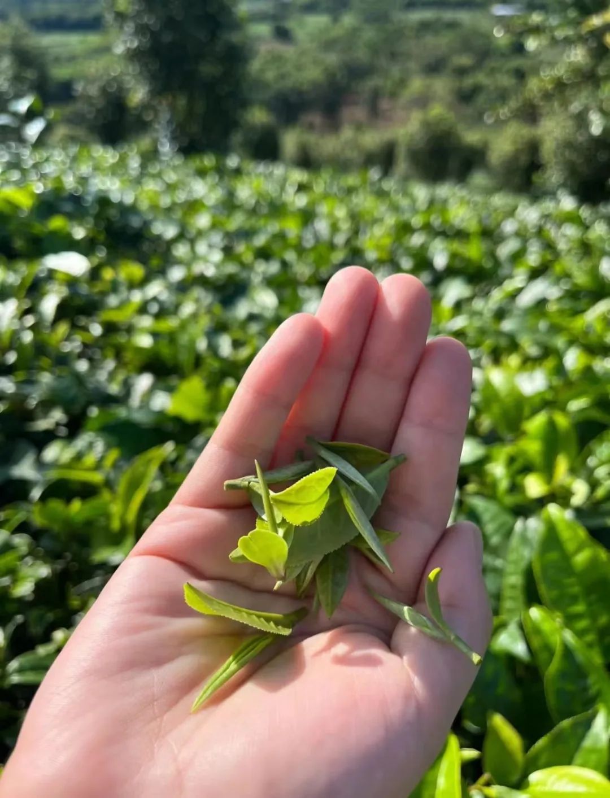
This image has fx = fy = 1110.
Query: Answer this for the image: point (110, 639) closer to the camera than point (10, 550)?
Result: Yes.
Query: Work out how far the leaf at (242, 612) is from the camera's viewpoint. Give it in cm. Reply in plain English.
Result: About 31.4 centimeters.
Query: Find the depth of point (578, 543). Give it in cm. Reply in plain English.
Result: About 35.2 centimeters from the camera.
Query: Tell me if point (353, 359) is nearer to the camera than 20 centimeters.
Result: No.
